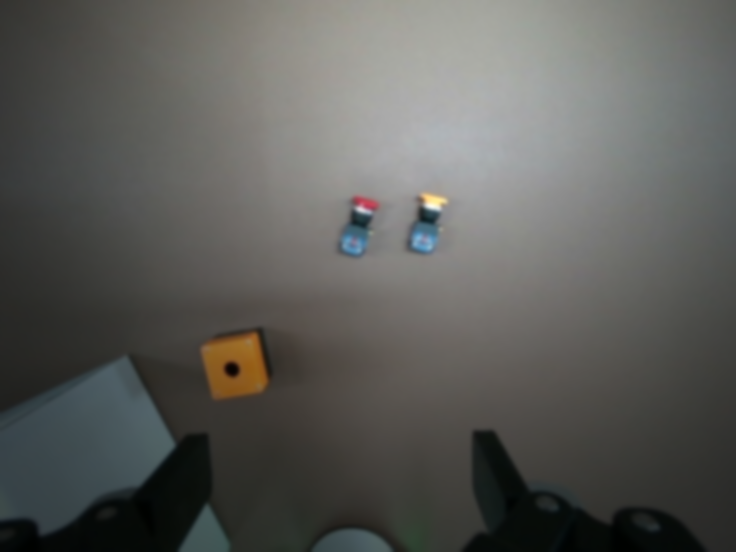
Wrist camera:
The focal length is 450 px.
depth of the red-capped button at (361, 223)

61.9 centimetres

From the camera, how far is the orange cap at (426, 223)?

60.6 centimetres

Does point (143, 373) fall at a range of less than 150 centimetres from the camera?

Yep

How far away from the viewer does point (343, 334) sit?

66.0 centimetres

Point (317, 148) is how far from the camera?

62.0 centimetres

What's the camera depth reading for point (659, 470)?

68.5 centimetres

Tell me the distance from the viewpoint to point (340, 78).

60.4 centimetres

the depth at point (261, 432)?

68.6 centimetres

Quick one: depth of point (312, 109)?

61.1 centimetres

